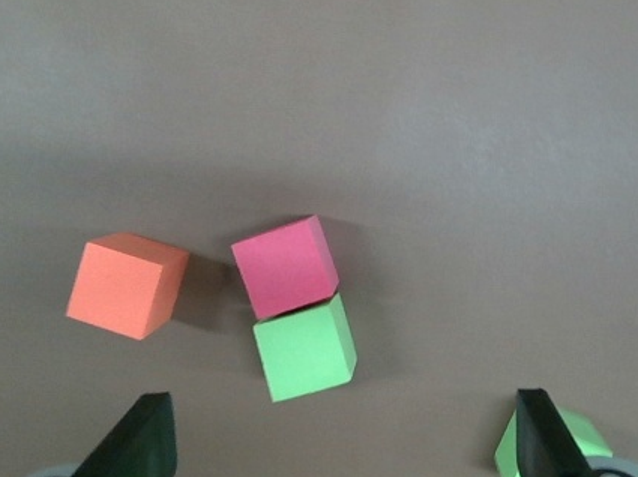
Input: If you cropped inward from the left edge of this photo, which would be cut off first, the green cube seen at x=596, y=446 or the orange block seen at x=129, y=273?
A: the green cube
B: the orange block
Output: B
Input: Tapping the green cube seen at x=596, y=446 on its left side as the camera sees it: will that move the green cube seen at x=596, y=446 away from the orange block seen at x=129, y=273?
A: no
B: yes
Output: B
